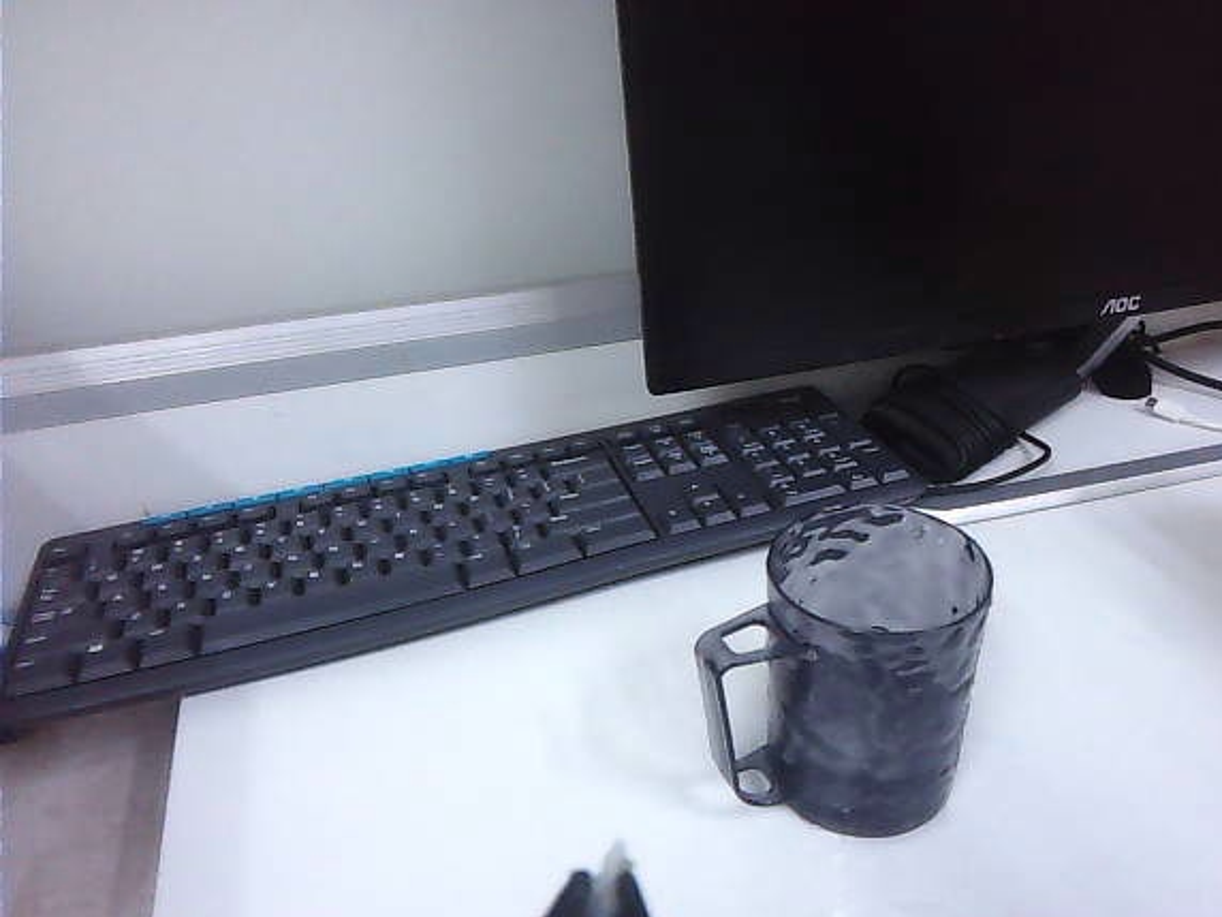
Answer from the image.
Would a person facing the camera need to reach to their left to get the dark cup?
yes
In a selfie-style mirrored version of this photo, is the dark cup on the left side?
yes
